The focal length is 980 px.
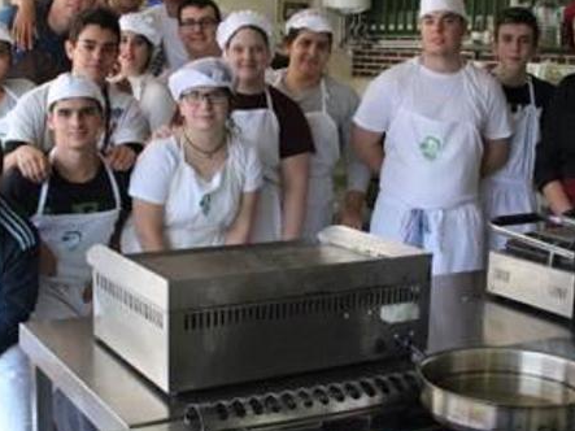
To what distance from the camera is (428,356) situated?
1353 mm

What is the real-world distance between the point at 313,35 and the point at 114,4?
901mm

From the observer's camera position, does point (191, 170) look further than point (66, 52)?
No

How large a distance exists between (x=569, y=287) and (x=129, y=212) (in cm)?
127

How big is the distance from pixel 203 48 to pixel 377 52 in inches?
156

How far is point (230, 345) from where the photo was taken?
1.38 metres

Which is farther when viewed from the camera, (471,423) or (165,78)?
(165,78)

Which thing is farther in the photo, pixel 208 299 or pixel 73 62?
pixel 73 62

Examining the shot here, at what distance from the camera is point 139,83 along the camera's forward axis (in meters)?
3.06

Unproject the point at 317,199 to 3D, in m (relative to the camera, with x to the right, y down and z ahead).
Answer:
(0.09, -0.05, 3.11)

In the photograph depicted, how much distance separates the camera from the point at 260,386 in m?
1.41

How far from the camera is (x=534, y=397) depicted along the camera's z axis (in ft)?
4.33

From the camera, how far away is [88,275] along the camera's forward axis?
103 inches

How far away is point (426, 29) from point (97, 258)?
1.67 meters

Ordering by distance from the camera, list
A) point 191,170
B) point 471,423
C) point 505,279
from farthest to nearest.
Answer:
point 191,170
point 505,279
point 471,423

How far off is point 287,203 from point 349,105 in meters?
0.51

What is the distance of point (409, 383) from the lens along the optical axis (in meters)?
1.37

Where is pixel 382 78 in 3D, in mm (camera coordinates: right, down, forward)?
(288, -416, 2983)

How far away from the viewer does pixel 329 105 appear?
3153mm

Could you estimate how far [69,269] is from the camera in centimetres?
258

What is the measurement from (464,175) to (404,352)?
1.44 metres

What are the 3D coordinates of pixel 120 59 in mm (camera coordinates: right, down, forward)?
(-512, -479, 3014)

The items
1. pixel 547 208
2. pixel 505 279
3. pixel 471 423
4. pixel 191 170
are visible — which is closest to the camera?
pixel 471 423
